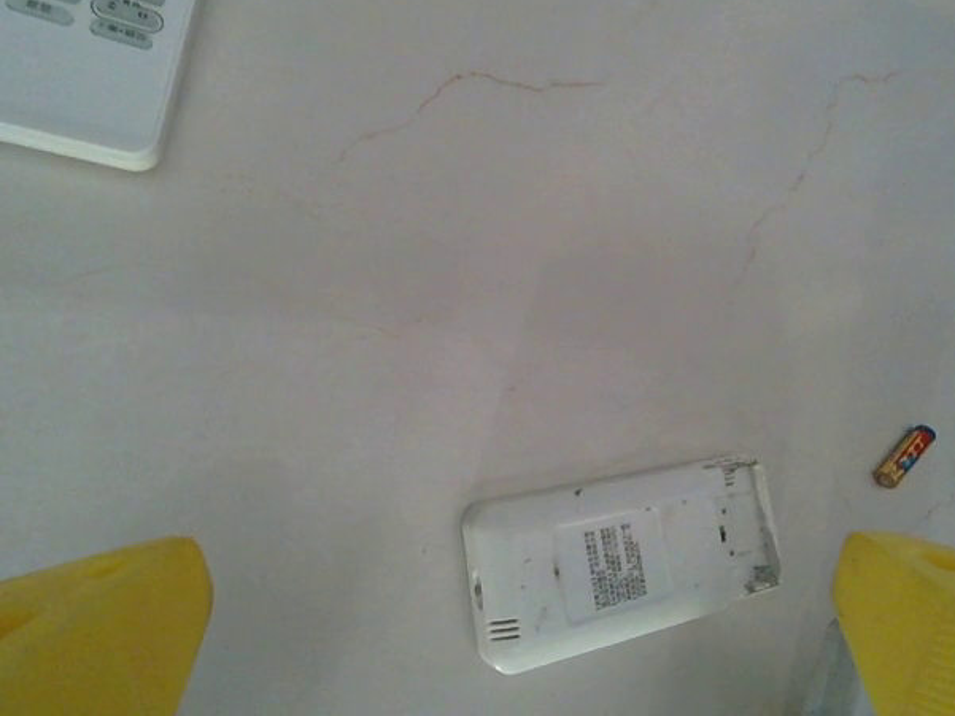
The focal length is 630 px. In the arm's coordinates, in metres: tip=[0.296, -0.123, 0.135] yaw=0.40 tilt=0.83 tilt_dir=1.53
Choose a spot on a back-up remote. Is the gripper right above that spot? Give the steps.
Back-up remote: pixel (623, 558)
Going straight down, the gripper lands at: (362, 541)
Gap right in the image: about 0.085 m
Gap up in the image: about -0.007 m
Image right, in the arm's axes = (cos(yaw), sin(yaw)) = (cos(0.40), sin(0.40)) = (0.921, 0.389)
Image up, in the arm's axes = (-sin(yaw), cos(yaw)) = (-0.389, 0.921)
Move = gap right * image right + gap up * image up = 0.085 * (0.921, 0.389) + (-0.007) * (-0.389, 0.921) = (0.081, 0.027) m
Goal = tip + move = (0.296, -0.123) + (0.081, 0.027) = (0.377, -0.096) m
Length of the move = sqrt(0.081^2 + 0.027^2) = 0.085 m
Lined up (within 0.02 m)? 0.085 >= 0.02, so no
